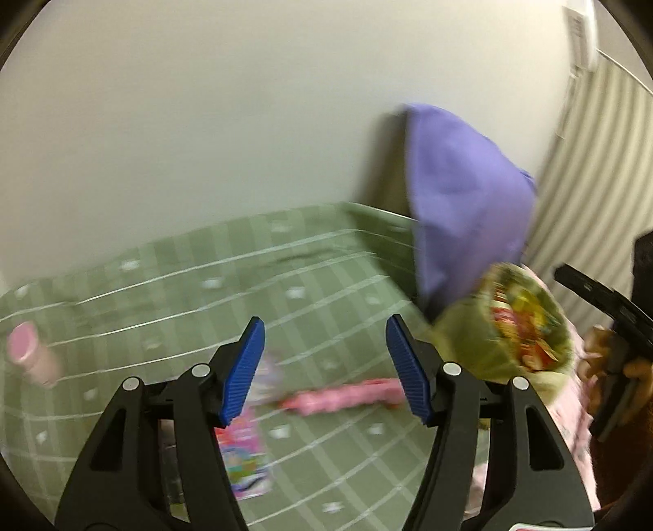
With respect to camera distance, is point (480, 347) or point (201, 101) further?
point (480, 347)

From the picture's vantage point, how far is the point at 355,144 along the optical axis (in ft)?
1.058

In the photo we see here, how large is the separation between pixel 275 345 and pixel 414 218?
0.840ft

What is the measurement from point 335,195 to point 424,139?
0.530 feet

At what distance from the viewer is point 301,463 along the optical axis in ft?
0.611

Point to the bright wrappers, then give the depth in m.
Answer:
(527,327), 0.272 m

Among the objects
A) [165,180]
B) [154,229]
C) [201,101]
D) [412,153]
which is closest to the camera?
[201,101]

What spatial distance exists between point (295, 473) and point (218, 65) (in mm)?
397

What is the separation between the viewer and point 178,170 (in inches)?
8.62

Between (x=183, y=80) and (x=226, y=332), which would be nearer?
(x=183, y=80)

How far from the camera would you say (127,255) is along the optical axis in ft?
0.743

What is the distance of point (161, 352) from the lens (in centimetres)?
23.0

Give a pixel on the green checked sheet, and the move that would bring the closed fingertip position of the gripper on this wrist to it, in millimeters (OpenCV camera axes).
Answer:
[318, 286], offset (-5, -4, 188)

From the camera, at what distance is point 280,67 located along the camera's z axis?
0.200 m

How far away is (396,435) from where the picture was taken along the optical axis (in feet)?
0.753

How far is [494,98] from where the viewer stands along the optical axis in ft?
1.339

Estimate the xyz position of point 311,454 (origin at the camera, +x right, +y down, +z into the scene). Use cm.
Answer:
(-1.2, 19.3, 19.7)

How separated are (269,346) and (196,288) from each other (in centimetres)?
11.1

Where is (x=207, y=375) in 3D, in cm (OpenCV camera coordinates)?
(-3.7, 3.7, 6.9)
